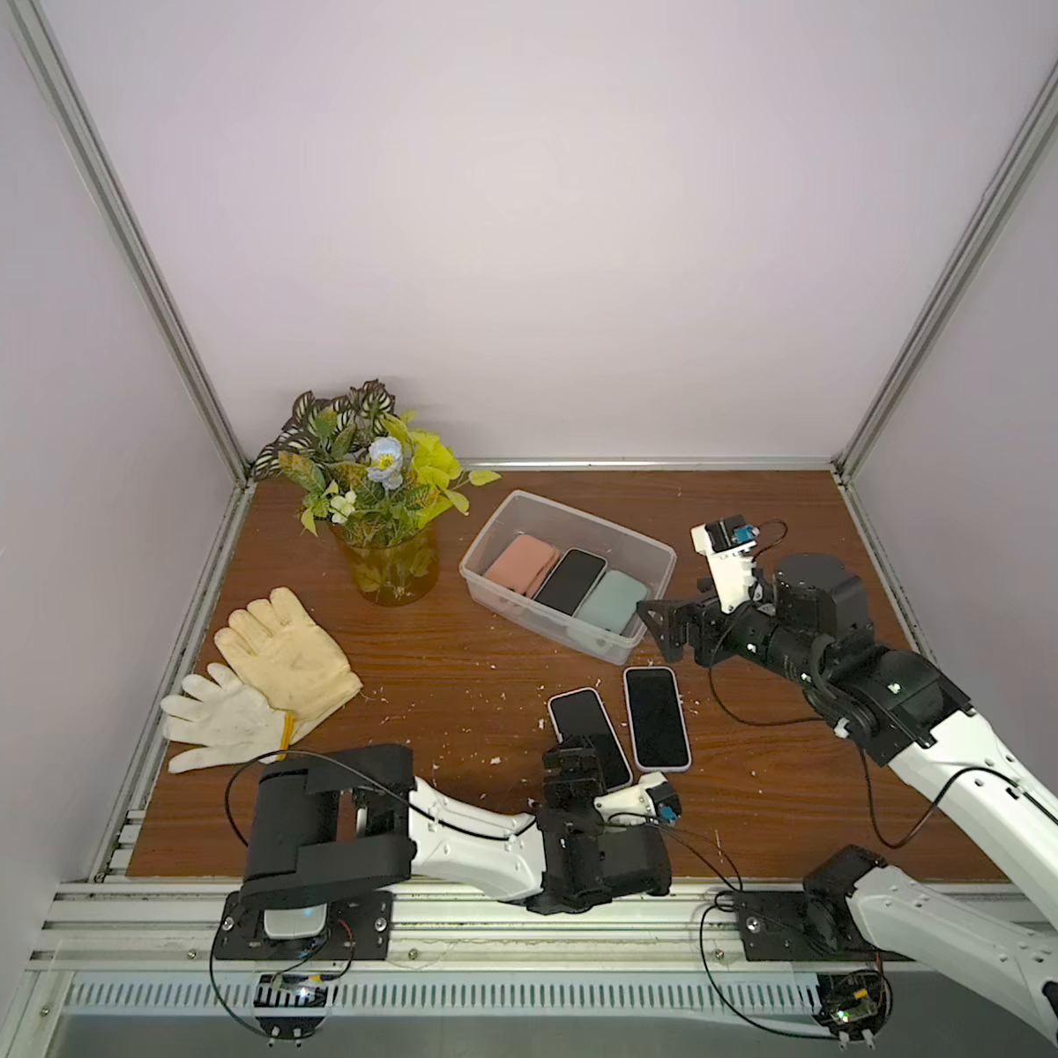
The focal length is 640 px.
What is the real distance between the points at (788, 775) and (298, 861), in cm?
68.2
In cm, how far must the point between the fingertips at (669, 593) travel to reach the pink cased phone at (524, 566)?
37.1
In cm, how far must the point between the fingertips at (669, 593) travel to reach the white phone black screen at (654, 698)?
25.6
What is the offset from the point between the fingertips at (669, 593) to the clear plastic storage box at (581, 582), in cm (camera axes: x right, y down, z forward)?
-6.4, 1.7, 31.8
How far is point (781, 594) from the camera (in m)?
0.54
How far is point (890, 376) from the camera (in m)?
1.09
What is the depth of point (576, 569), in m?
1.07
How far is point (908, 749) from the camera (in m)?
0.48
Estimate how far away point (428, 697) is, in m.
0.94
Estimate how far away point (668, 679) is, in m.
0.94
